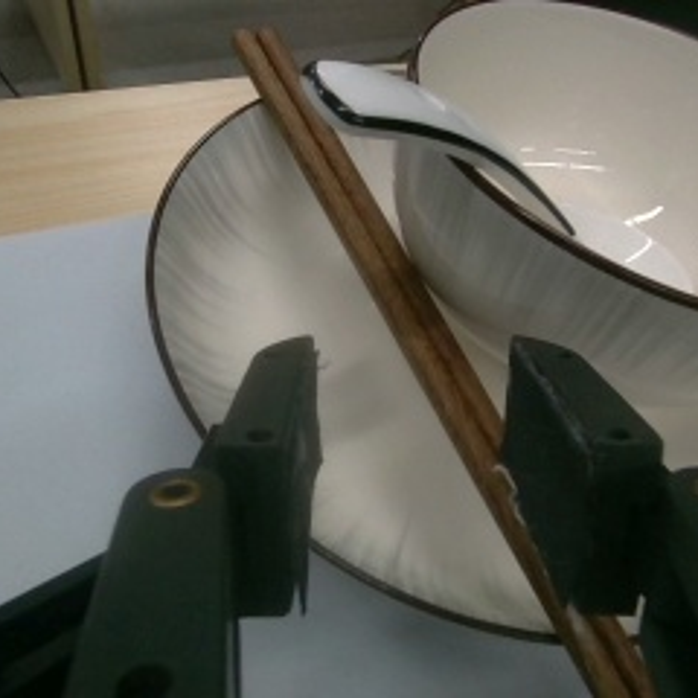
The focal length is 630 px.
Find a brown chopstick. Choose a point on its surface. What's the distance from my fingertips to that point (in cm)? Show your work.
Where the fingertips would meet: at (405, 391), depth ≈ 11.4 cm
Brown chopstick: at (597, 647), depth ≈ 9.2 cm
Ahead = object depth - fingertip depth = 9.2 - 11.4 = -2.2 cm
Right of the fingertips ≈ 2.7 cm
Down from the fingertips ≈ 3.6 cm
Total distance = √(ahead² + right² + down²) = √((-2.2)² + 2.7² + 3.6²) = 5.0 cm
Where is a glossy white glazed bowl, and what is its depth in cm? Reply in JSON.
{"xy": [670, 143], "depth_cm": 17.3}
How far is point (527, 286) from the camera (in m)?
0.116
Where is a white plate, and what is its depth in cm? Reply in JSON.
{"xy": [251, 274], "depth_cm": 17.2}
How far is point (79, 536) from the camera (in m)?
0.135
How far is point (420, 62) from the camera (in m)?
0.136
